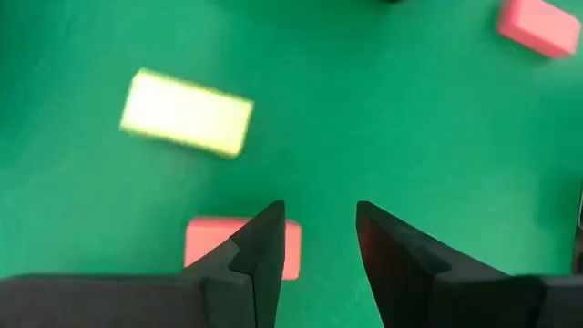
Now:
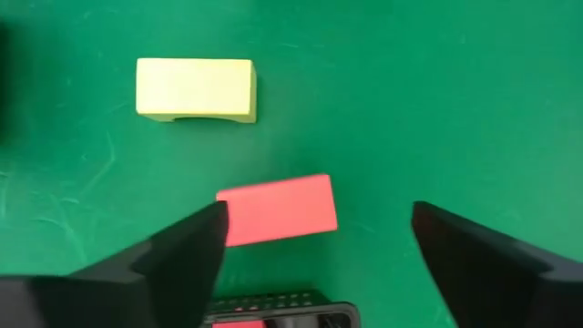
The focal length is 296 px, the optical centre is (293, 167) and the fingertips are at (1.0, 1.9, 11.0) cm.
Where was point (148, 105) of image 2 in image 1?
[136, 122]
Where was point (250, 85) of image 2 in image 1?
[244, 125]
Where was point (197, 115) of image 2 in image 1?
[185, 142]
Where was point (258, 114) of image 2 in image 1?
[241, 152]
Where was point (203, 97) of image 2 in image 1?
[196, 127]
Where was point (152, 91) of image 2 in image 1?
[144, 109]
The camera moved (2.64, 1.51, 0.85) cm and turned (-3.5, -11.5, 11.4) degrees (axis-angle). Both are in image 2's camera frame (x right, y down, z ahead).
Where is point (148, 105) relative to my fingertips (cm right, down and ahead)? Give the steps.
Same point in image 1: (136, 122)
Lens distortion: small
With the camera's turn undone = (136, 122) rotated by (3.5, 11.5, -11.4) degrees = (198, 132)
Parallax in x = 198 − 148 = 50 px
Pixels from centre = 198 − 293 = -95 px
Depth = (focal length × move right − pixels from centre × move ahead) / parallax = (296 × 2.64 − (-95) × 0.85) / 50 = (781.44 − (-80.75)) / 50 = 862.19 / 50 = 17.2 cm
Right of the camera ≈ -8.6 cm
Down from the camera ≈ -3.6 cm
From the fingertips = (right, down, depth) − fingertips = (-8.6, -3.6, 17.2) − (1.0, 1.9, 11.0) = (-9.6, -5.5, 6.2) cm
Would the fingertips close on that exact spot? no
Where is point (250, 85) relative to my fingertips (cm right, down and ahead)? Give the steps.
Same point in image 1: (244, 125)
Lens distortion: small
With the camera's turn undone = (244, 125) rotated by (3.5, 11.5, -11.4) degrees = (294, 112)
Parallax in x = 294 − 250 = 44 px
Pixels from centre = 294 − 293 = 1 px
Depth = (focal length × move right − pixels from centre × move ahead) / parallax = (296 × 2.64 − 1 × 0.85) / 44 = (781.44 − 0.85) / 44 = 780.59 / 44 = 17.7 cm
Right of the camera = (x − centre x) × depth / focal length = (250 − 293) × 17.7 / 296 = -2.6 cm
Down from the camera = (y − centre y) × depth / focal length = (85 − 167) × 17.7 / 296 = -4.9 cm
From the fingertips = (right, down, depth) − fingertips = (-2.6, -4.9, 17.7) − (1.0, 1.9, 11.0) = (-3.6, -6.8, 6.7) cm
Would the fingertips close on that exact spot? no
